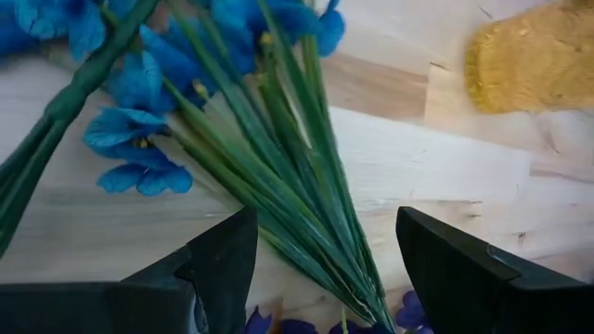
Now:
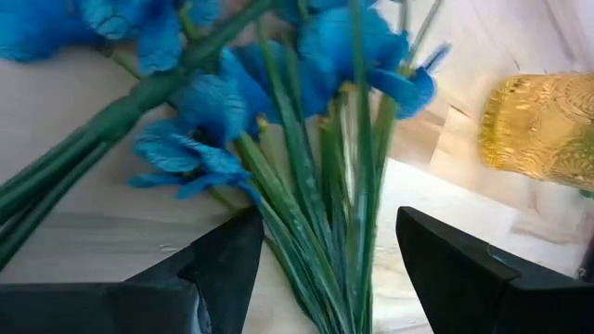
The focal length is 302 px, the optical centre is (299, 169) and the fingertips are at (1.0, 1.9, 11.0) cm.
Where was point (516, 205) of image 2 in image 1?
[530, 147]
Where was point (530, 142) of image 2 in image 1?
[518, 81]
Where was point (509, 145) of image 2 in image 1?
[498, 88]
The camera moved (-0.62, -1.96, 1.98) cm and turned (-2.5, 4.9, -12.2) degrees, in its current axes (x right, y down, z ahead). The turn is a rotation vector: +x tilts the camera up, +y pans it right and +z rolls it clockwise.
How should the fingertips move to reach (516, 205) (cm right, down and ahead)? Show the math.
Same point in image 1: (530, 147)
Lens distortion: small
Corrected for the turn = (530, 147) rotated by (2.5, -4.9, 12.2) degrees = (493, 179)
Shift in y = 179 - 205 = -26 px
Pixels from centre = 179 - 169 = 10 px
Depth = (focal length * move down - pixels from centre * move ahead) / shift = (302 * (-1.96) - 10 * 1.98) / (-26) = (-591.92 - 19.8) / (-26) = -611.72 / (-26) = 23.5 cm
Right of the camera: about 17.1 cm
Down from the camera: about 2.8 cm
From the fingertips = (right, down, depth) - fingertips = (17.1, 2.8, 23.5) - (1.0, 1.9, 11.0) = (16.1, 0.9, 12.5) cm
Is that point where the fingertips would close? no
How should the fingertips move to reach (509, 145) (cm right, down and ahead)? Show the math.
Same point in image 1: (498, 88)
Lens distortion: small
Corrected for the turn = (498, 88) rotated by (2.5, -4.9, 12.2) degrees = (478, 118)
Shift in x = 478 - 509 = -31 px
Pixels from centre = 478 - 299 = 179 px
Depth = (focal length * move right - pixels from centre * move ahead) / shift = (302 * (-0.62) - 179 * 1.98) / (-31) = (-187.24 - 354.42) / (-31) = -541.66 / (-31) = 17.5 cm
Right of the camera: about 12.3 cm
Down from the camera: about -1.5 cm
From the fingertips = (right, down, depth) - fingertips = (12.3, -1.5, 17.5) - (1.0, 1.9, 11.0) = (11.3, -3.4, 6.5) cm
Is that point where the fingertips would close? no
